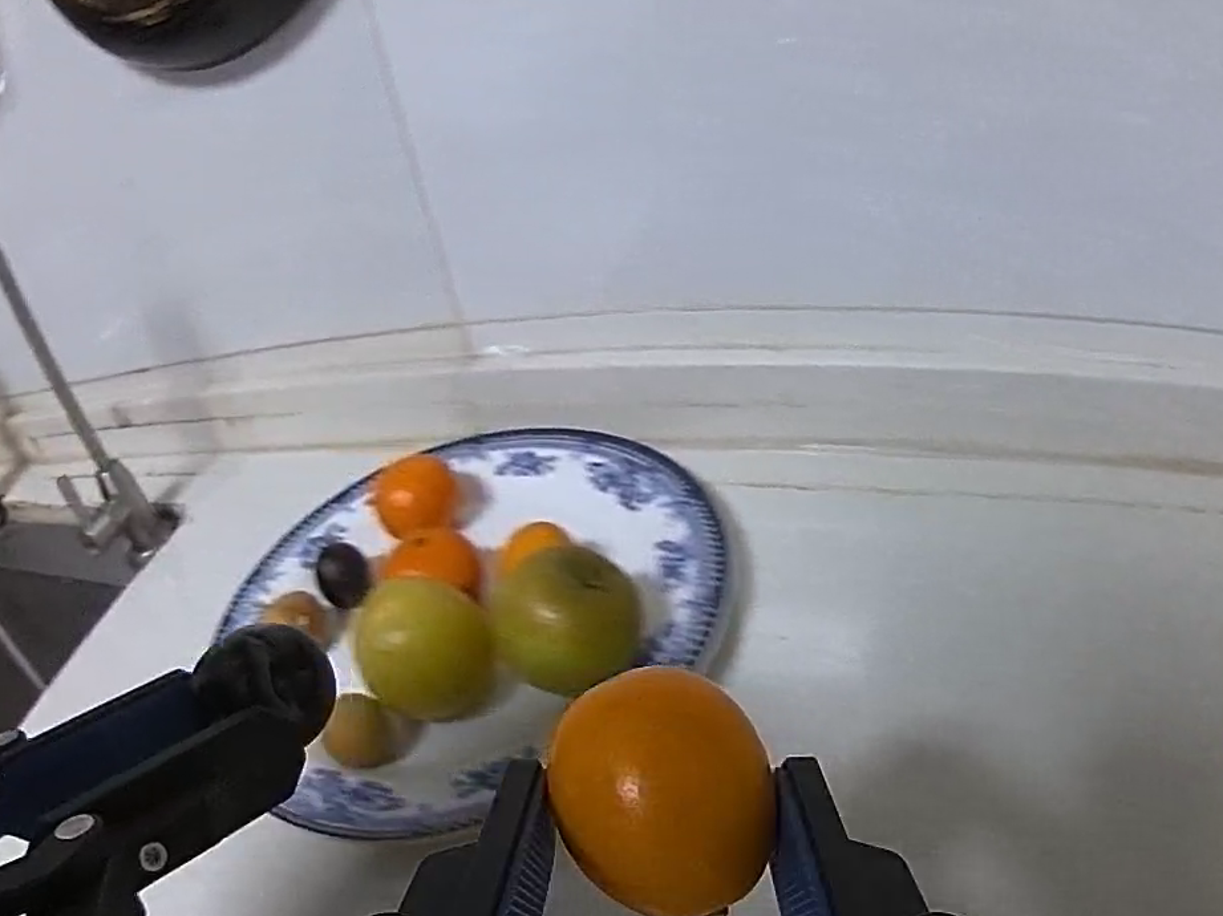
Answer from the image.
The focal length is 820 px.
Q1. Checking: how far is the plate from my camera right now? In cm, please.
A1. About 35.5 cm

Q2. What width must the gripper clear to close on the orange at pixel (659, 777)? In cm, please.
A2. About 3.2 cm

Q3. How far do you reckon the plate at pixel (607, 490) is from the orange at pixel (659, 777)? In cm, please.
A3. About 25.5 cm

